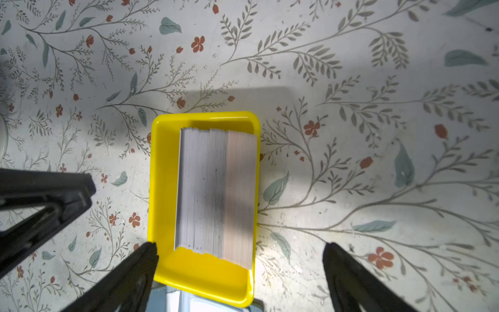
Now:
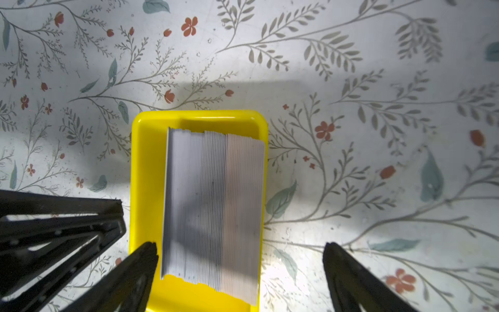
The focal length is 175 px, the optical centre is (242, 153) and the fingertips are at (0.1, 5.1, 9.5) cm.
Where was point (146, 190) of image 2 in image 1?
[162, 182]
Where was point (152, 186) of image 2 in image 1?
[167, 178]
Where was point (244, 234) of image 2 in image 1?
[241, 210]
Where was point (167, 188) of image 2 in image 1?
[179, 177]
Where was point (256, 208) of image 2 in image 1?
[250, 189]
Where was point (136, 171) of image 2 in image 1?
[154, 165]
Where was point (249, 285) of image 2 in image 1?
[246, 253]
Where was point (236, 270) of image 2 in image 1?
[235, 240]
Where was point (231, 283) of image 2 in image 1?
[231, 251]
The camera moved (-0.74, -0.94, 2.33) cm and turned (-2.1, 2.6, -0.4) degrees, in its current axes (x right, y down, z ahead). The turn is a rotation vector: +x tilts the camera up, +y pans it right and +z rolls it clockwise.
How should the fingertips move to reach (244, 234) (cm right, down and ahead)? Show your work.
Match in image 1: (241, 210)
Lens distortion: small
Corrected for the turn = (241, 210) rotated by (2.1, -2.6, 0.4) degrees = (233, 203)
Disparity in y = 203 - 234 = -31 px
Pixels from centre = 203 - 153 = 50 px
Depth = (focal length * move down - pixels from centre * move ahead) / disparity = (175 * (-0.94) - 50 * 2.33) / (-31) = (-164.5 - 116.5) / (-31) = -281 / (-31) = 9.1 cm
Right of the camera: about 0.2 cm
Down from the camera: about 3.9 cm
From the fingertips = (right, down, depth) - fingertips = (0.2, 3.9, 9.1) - (0.1, 5.1, 9.5) = (0.1, -1.2, -0.4) cm
If I closed now, would that point be between the fingertips? maybe
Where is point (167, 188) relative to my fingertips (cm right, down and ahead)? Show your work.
Match in image 1: (179, 177)
Lens distortion: small
Corrected for the turn = (179, 177) rotated by (2.1, -2.6, 0.4) degrees = (170, 170)
Disparity in y = 170 - 188 = -18 px
Pixels from centre = 170 - 153 = 17 px
Depth = (focal length * move down - pixels from centre * move ahead) / disparity = (175 * (-0.94) - 17 * 2.33) / (-18) = (-164.5 - 39.61) / (-18) = -204.11 / (-18) = 11.3 cm
Right of the camera: about -4.8 cm
Down from the camera: about 2.1 cm
From the fingertips = (right, down, depth) - fingertips = (-4.8, 2.1, 11.3) - (0.1, 5.1, 9.5) = (-4.9, -3.0, 1.8) cm
If I closed now, would that point be between the fingertips? no
